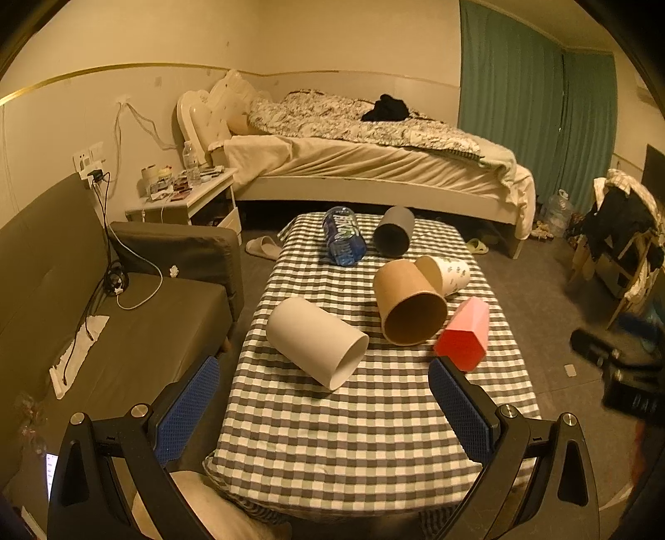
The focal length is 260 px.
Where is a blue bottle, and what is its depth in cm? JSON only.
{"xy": [345, 242], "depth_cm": 42.0}
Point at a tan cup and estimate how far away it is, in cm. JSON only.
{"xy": [412, 310], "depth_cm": 33.5}
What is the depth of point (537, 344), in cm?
86.7
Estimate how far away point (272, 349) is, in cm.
31.7
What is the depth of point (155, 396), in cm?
44.5
